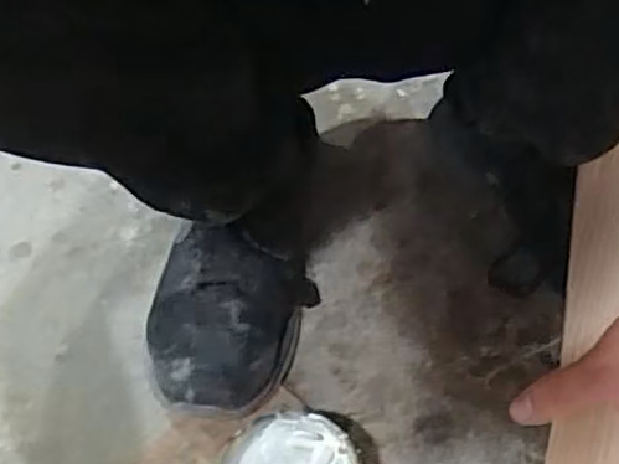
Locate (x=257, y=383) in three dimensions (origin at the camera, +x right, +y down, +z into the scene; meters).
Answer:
(-0.032, 0.094, 0.473)

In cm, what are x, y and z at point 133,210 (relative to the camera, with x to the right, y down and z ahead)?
(-13.3, -1.6, 60.7)

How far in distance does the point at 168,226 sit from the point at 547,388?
33.4cm

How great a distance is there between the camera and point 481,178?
0.521m

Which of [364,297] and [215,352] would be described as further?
[364,297]

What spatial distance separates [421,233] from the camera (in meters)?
0.555

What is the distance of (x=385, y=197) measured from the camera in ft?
1.922

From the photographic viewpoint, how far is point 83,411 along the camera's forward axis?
51.3 cm

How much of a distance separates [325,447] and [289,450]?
0.021 meters

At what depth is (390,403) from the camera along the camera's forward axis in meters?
0.478

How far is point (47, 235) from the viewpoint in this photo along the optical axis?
616mm

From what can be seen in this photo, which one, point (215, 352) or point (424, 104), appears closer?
point (215, 352)

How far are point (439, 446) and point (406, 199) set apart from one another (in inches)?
7.95

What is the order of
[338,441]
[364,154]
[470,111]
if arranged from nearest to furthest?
1. [338,441]
2. [470,111]
3. [364,154]

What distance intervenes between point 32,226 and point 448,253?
32.3cm

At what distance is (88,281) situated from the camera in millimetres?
580

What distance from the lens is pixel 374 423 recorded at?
1.543 feet

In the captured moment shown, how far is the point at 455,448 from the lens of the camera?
45.1 cm

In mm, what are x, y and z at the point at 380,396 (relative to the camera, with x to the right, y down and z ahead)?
(45, 105, 482)

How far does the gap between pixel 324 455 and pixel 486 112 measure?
22.2 cm

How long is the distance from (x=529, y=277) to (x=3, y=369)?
36.5 cm

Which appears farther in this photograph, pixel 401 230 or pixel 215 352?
pixel 401 230

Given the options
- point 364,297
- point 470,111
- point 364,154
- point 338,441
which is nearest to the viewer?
point 338,441
